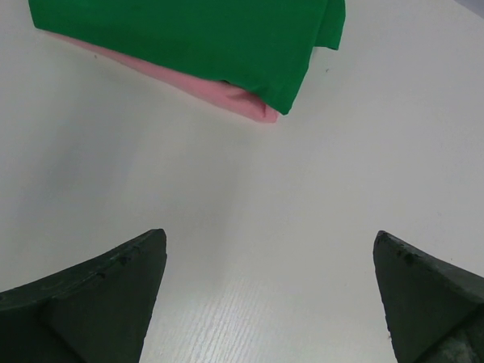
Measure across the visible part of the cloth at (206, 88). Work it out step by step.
Physical size ≈ 19.0 cm
Edge pixels: (87, 43), (278, 115)
Size in the image = √((278 - 87)² + (115 - 43)²) = 204 px
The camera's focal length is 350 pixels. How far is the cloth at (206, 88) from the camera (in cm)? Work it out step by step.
Depth = focal length × physical size / size in the image = 350 × 19.0 / 204 = 32.6 cm
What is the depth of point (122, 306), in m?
0.108
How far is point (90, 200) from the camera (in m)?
0.298
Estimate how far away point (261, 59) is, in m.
0.309
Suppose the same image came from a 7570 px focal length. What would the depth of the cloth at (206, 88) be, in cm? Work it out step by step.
Depth = focal length × physical size / size in the image = 7570 × 19.0 / 204 = 705.0 cm
